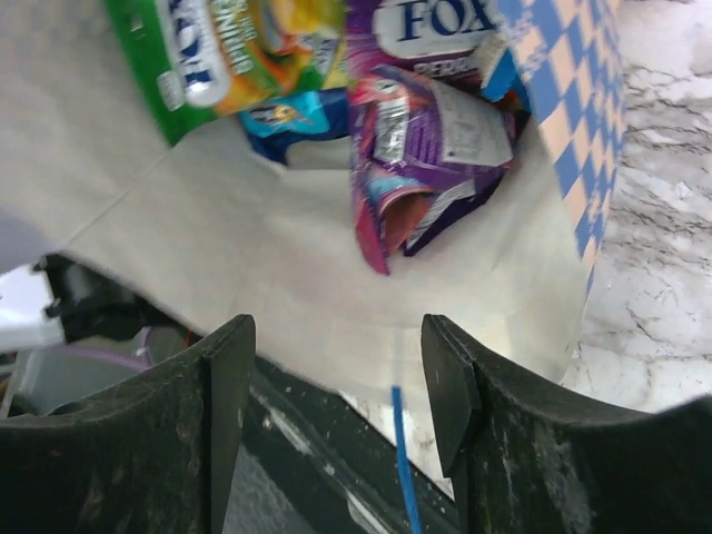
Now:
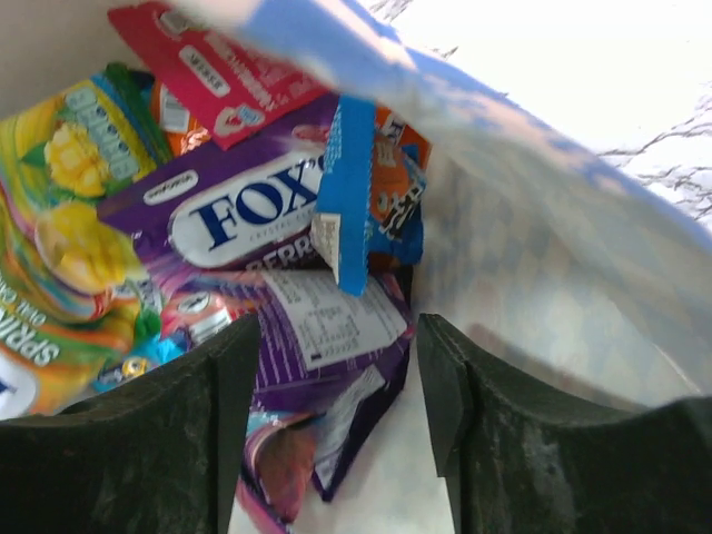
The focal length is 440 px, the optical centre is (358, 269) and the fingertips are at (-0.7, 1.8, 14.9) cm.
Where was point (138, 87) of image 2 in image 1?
out of view
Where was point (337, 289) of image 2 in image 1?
[476, 112]
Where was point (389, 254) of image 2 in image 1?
[518, 96]
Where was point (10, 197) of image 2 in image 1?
out of view
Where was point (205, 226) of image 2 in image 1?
[403, 19]
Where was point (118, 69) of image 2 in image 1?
out of view
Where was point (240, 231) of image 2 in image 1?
[425, 35]
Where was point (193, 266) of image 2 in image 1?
[380, 50]
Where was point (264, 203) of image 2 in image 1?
[451, 16]
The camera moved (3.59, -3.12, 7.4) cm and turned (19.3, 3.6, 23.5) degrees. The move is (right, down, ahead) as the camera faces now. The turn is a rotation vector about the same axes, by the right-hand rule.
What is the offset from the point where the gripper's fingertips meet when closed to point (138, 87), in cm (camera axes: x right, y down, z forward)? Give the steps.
Same point in image 1: out of view, so can't triangulate
Estimated depth ≈ 21.7 cm
Right of the camera ≈ -11.0 cm
Down from the camera ≈ -9.1 cm
From the fingertips = (right, down, depth) − fingertips = (-11.0, -9.1, 21.7) − (-0.7, 1.8, 14.9) = (-10.3, -10.9, 6.8) cm
If I closed now, would that point be between the fingertips? no
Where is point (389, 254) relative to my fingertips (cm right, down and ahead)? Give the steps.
Same point in image 1: (518, 96)
Lens distortion: small
With the camera's turn undone = (518, 96) rotated by (-19.3, -3.6, -23.5) degrees = (430, 212)
Parallax in y = 212 − 254 = -42 px
Pixels from centre = 212 − 269 = -57 px
Depth = (focal length × move down − pixels from centre × move ahead) / parallax = (440 × (-3.12) − (-57) × 7.4) / (-42) = (-1372.8 − (-421.8)) / (-42) = -951 / (-42) = 22.6 cm
Right of the camera = (x − centre x) × depth / focal length = (389 − 358) × 22.6 / 440 = 1.6 cm
Down from the camera = (y − centre y) × depth / focal length = (254 − 269) × 22.6 / 440 = -0.8 cm
From the fingertips = (right, down, depth) − fingertips = (1.6, -0.8, 22.6) − (-0.7, 1.8, 14.9) = (2.3, -2.6, 7.7) cm
If I closed now, would that point be between the fingertips? no
